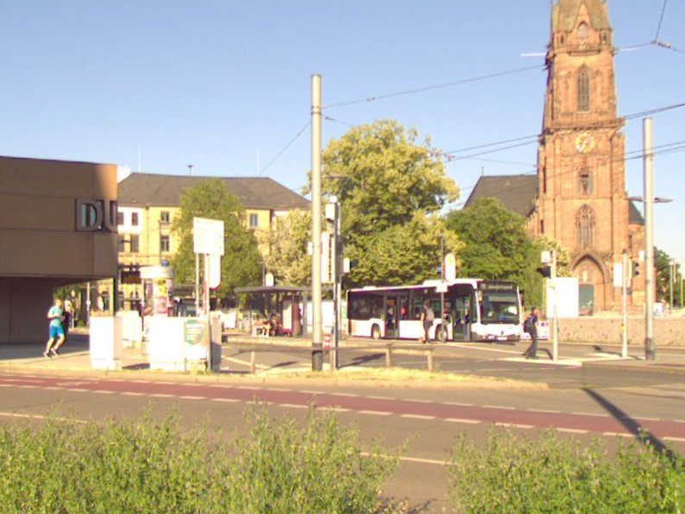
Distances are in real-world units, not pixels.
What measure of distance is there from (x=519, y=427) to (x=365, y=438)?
230cm

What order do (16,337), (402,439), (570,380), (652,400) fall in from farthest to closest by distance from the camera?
(16,337) → (570,380) → (652,400) → (402,439)

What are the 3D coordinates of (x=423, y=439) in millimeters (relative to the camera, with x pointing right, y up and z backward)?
(949, -2129, -10431)

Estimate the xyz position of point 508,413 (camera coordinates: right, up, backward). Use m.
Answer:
(2.44, -2.27, -13.09)

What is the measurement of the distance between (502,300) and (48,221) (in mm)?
19923

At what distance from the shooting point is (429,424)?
38.6 ft

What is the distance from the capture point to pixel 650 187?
27.0 metres

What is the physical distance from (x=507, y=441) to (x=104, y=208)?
28364 millimetres

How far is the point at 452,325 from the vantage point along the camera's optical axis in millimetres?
39943

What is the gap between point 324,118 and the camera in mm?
21556

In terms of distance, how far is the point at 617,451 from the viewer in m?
9.73

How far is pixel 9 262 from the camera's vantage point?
33.7 m

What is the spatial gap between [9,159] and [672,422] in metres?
28.7

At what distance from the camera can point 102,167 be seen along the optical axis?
3576 cm

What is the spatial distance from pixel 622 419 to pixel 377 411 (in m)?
3.45

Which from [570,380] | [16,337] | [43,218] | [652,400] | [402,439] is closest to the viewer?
[402,439]

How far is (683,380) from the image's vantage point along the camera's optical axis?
21.2 m

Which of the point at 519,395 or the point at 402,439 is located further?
the point at 519,395

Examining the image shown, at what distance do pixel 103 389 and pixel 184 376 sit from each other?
2344 mm

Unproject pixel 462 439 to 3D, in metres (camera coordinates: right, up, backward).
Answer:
(1.42, -2.13, -10.52)

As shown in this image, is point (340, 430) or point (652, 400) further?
point (652, 400)

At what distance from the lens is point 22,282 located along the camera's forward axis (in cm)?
3595

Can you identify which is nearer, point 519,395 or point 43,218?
point 519,395
